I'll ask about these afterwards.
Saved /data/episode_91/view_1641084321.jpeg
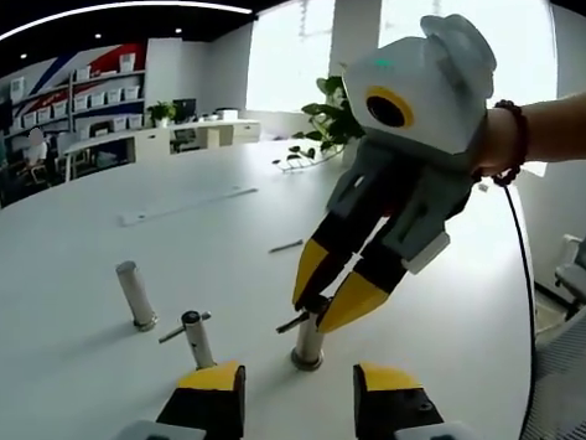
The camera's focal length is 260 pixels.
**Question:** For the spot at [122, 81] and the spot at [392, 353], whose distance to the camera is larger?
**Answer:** the spot at [122, 81]

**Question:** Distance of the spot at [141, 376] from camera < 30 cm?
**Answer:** yep

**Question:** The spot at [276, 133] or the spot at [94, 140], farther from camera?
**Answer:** the spot at [276, 133]

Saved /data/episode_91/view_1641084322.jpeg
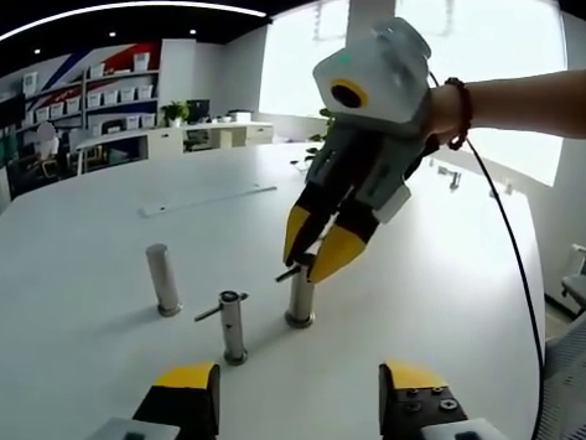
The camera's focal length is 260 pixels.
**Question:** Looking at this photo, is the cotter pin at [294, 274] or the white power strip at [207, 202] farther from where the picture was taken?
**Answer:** the white power strip

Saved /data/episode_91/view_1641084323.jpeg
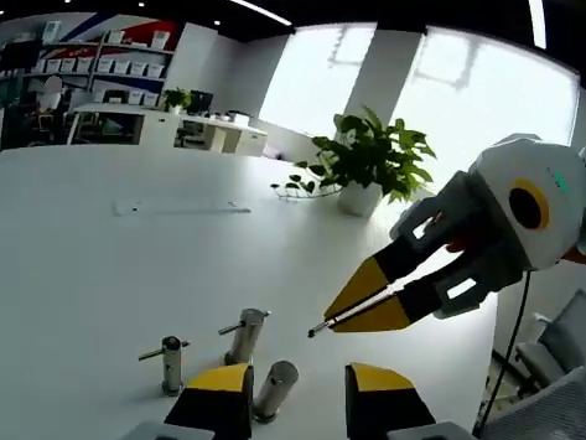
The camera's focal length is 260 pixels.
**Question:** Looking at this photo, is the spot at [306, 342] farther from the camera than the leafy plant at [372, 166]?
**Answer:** nope

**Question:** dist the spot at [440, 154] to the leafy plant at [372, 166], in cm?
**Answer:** 191.5 cm

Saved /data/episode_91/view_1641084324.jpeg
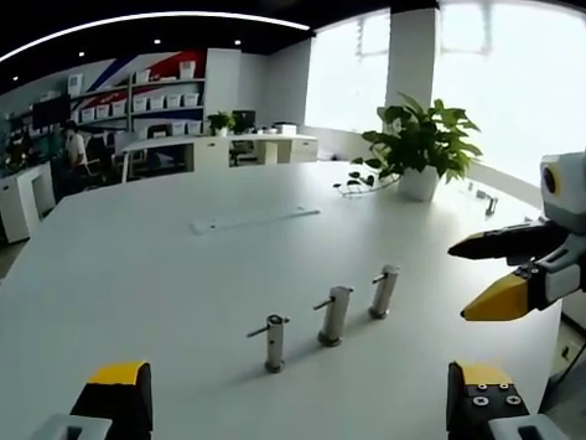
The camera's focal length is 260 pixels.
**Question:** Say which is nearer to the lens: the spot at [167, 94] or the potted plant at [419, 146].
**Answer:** the potted plant at [419, 146]

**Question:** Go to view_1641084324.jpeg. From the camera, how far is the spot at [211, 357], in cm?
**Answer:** 22.2 cm

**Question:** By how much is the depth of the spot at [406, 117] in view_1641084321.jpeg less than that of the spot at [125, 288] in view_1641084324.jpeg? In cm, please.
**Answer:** 19.2 cm

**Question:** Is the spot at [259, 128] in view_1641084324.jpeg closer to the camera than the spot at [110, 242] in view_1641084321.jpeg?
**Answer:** nope

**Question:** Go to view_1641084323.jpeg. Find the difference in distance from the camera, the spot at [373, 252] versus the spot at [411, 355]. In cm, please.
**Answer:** 30.9 cm

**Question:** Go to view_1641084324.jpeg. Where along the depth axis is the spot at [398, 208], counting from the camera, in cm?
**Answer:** 71.3 cm

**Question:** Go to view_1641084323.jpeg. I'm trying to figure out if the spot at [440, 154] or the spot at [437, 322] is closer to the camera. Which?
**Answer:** the spot at [437, 322]

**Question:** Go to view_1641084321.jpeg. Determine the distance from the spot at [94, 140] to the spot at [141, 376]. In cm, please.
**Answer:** 349.8 cm

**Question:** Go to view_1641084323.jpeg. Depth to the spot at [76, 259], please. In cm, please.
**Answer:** 24.9 cm

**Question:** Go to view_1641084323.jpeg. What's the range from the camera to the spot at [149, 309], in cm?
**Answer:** 23.6 cm

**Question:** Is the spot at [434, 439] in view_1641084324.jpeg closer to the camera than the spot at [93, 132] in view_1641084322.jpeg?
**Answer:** yep

